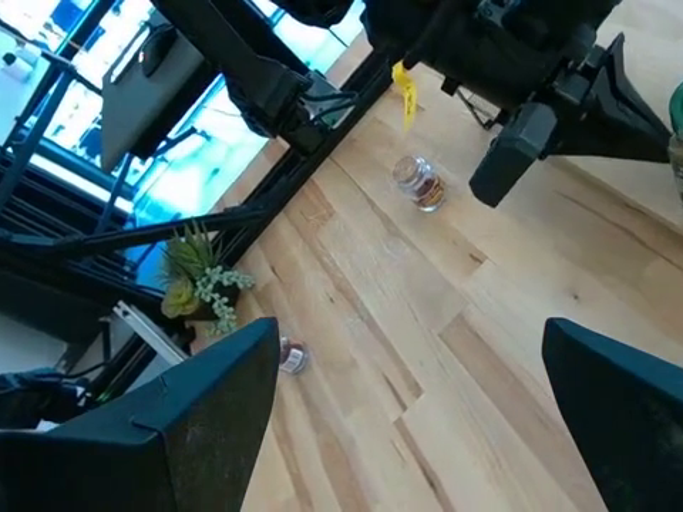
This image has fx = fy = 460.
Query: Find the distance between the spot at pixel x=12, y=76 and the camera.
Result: roughly 2758 millimeters
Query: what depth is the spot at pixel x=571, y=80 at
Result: roughly 252 millimeters
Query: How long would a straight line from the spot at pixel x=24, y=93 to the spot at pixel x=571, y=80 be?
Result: roughly 3335 millimeters
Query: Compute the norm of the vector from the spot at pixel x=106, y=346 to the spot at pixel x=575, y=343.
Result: roughly 3263 millimeters
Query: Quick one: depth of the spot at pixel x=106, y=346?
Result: roughly 2933 millimeters
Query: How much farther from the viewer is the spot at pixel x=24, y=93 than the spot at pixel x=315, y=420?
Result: roughly 2299 millimeters
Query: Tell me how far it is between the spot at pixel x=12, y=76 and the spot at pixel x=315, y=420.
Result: roughly 3171 millimeters
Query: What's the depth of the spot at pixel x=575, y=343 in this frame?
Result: roughly 88 millimeters
